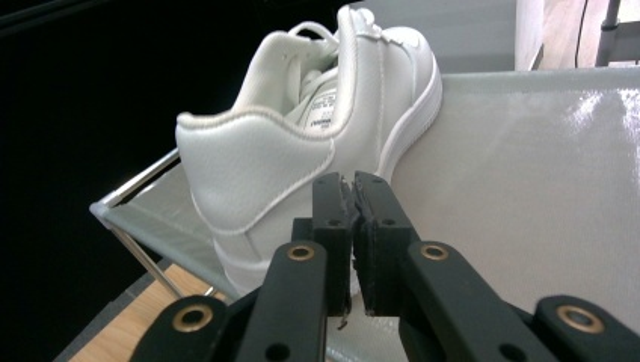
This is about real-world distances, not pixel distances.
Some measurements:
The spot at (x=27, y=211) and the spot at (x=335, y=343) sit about 110cm from each other.
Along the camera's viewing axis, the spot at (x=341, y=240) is 8cm out.
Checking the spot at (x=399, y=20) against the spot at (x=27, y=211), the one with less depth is the spot at (x=27, y=211).
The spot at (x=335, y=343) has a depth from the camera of 13cm.
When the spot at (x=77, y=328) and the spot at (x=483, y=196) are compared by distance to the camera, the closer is the spot at (x=483, y=196).
